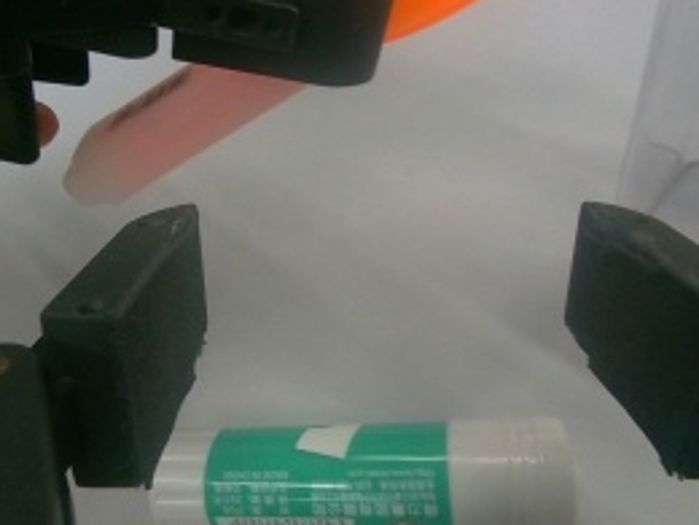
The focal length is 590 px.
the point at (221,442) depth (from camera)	14 cm
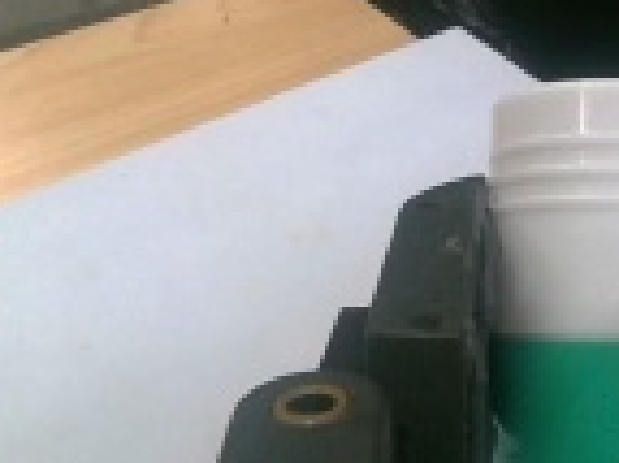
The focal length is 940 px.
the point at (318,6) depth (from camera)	44 cm
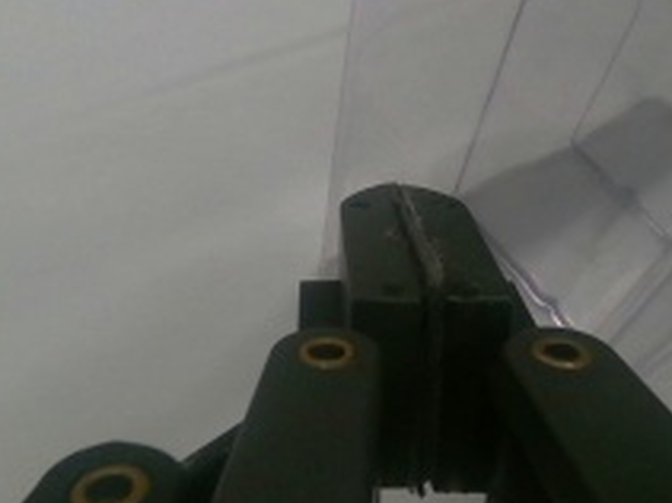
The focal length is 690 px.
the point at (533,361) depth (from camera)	7 cm
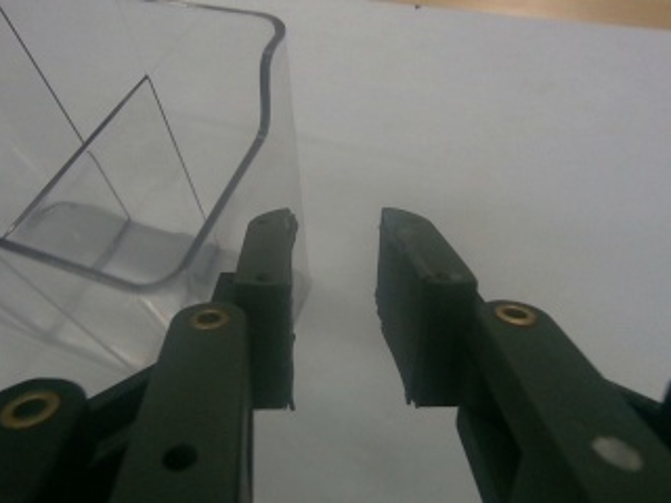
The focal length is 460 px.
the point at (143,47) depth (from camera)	11 cm
